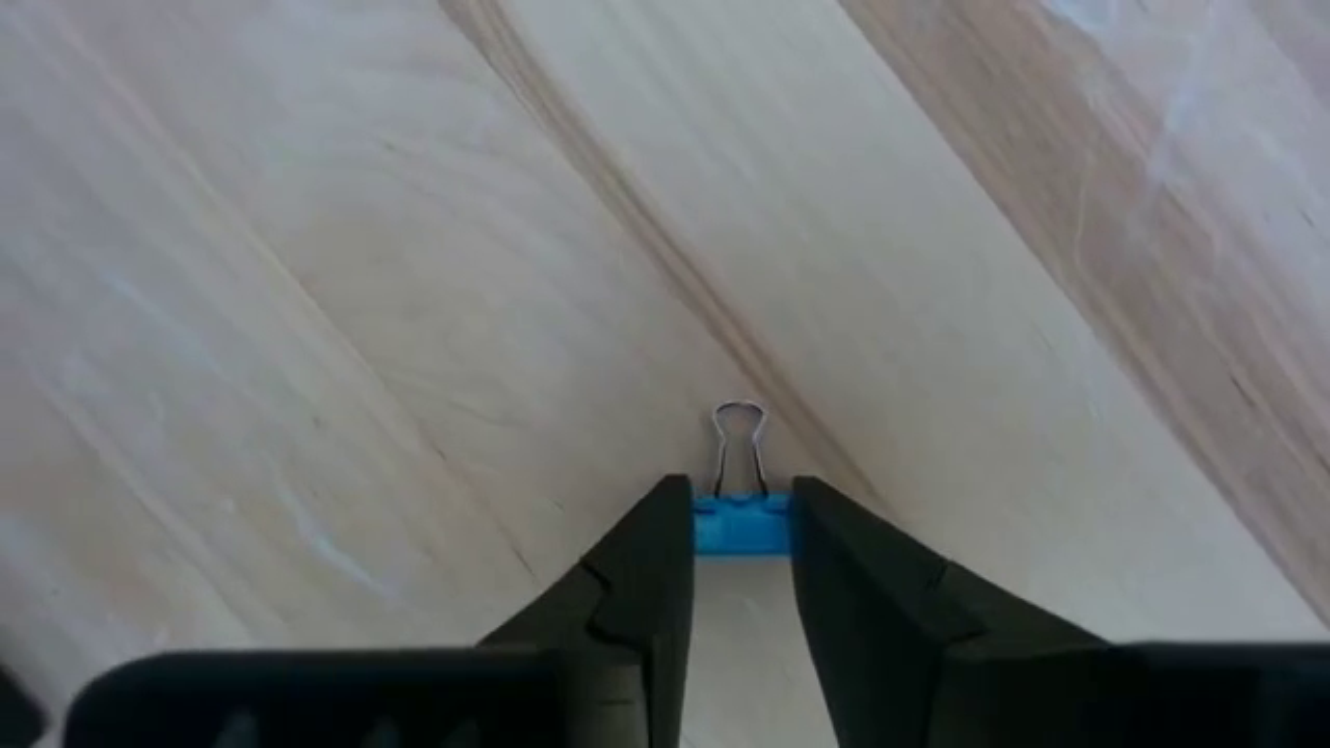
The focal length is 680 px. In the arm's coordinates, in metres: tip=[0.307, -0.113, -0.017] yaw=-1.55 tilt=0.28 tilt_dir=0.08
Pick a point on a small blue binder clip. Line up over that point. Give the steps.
Small blue binder clip: pixel (742, 526)
Where the gripper would land: (732, 497)
Error right in the picture ≈ 0.000 m
Error up in the picture ≈ -0.002 m
Picture right, in the arm's axes = (cos(yaw), sin(yaw)) = (cos(-1.55), sin(-1.55)) = (0.021, -1.000)
Picture up, in the arm's axes = (-sin(yaw), cos(yaw)) = (1.000, 0.021)
Move = error right × picture right + error up × picture up = 0.000 × (0.021, -1.000) + (-0.002) × (1.000, 0.021) = (-0.002, 0.000) m
Goal = tip + move = (0.307, -0.113) + (-0.002, 0.000) = (0.305, -0.113) m
Distance to move = √((-0.002)² + 0.000²) = 0.002 m
Already lined up (within 0.02 m)? 0.002 < 0.02, so yes
